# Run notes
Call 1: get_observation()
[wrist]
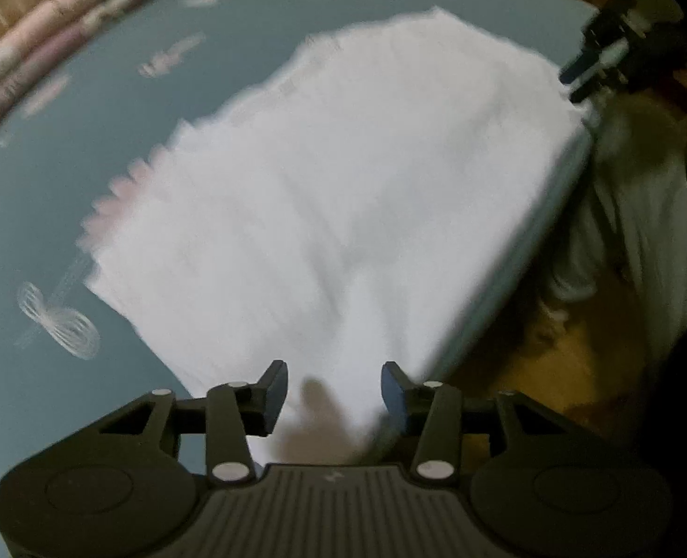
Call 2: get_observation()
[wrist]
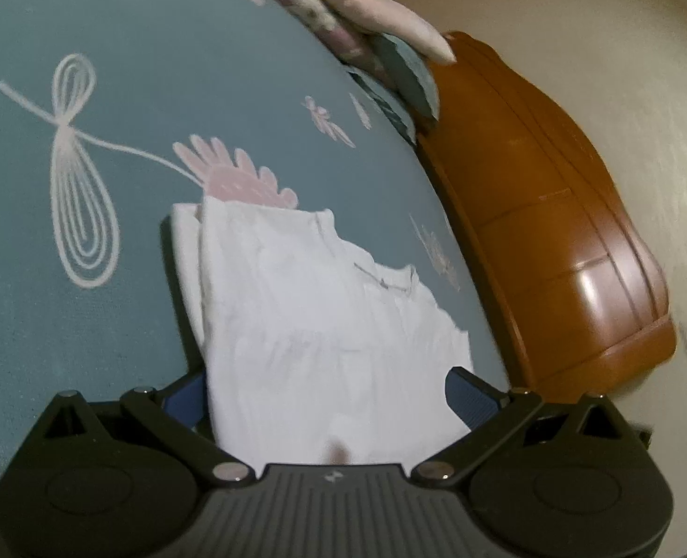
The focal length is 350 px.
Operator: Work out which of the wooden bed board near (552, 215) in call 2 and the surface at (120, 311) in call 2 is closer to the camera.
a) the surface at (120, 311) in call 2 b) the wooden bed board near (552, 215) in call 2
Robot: a)
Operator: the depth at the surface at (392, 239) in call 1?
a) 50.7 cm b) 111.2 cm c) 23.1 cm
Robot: c)
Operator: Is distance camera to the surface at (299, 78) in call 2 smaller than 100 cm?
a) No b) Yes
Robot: b)
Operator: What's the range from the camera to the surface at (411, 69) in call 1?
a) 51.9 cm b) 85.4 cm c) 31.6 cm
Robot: c)
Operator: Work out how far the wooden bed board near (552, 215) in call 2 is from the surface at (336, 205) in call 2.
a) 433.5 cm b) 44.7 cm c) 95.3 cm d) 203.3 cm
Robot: c)
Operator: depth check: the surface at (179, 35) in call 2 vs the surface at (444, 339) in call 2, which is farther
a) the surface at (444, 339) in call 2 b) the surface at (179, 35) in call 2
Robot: a)
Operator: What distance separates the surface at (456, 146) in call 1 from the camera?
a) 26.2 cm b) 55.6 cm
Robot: a)
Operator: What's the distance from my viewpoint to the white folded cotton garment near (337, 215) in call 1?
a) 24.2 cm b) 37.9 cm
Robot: a)
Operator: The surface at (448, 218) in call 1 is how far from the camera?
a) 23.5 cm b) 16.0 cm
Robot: a)
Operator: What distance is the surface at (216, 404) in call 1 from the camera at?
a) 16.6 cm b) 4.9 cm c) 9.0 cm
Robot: c)
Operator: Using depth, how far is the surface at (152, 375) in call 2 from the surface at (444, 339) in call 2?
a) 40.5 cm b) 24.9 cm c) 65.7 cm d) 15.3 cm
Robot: a)
